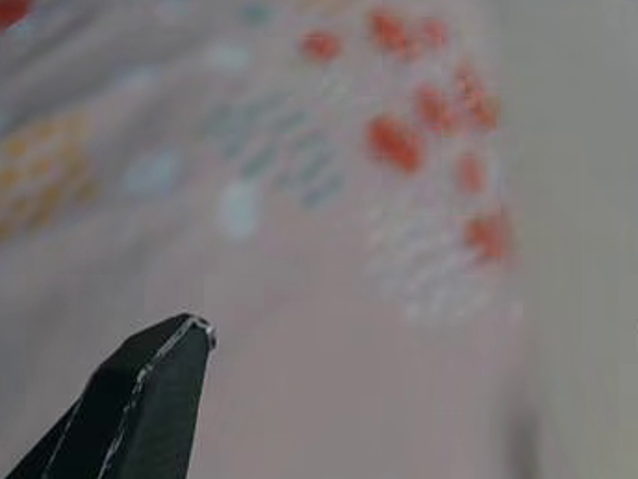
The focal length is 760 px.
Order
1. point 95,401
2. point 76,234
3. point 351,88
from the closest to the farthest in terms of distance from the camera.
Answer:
point 95,401, point 76,234, point 351,88

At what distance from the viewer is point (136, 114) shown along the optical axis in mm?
303

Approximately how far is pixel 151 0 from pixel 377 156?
0.131 meters

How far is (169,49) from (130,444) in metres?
0.280

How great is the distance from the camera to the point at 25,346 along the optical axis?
0.235m

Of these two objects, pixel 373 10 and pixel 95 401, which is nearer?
pixel 95 401

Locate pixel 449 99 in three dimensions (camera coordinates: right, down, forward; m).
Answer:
(0.069, -0.073, 0.393)

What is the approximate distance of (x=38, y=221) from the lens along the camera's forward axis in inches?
10.41

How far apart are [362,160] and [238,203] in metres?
0.070

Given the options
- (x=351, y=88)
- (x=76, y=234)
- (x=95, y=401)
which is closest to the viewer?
(x=95, y=401)

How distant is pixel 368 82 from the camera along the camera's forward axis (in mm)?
372

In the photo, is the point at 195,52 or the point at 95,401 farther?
the point at 195,52

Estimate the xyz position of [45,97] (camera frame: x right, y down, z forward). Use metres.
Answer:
(-0.106, -0.055, 0.307)

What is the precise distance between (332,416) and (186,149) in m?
0.116

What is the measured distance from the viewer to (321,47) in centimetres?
37.5

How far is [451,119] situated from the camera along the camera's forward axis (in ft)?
1.255

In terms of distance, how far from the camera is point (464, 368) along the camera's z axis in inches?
11.36

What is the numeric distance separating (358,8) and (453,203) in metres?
0.139

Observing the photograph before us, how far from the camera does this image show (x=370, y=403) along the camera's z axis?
0.262 m

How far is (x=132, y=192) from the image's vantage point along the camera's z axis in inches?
10.89

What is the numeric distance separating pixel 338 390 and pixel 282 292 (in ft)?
0.131

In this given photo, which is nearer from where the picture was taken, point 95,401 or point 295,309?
point 95,401

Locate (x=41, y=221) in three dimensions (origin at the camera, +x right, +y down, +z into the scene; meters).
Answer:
(-0.093, -0.006, 0.264)
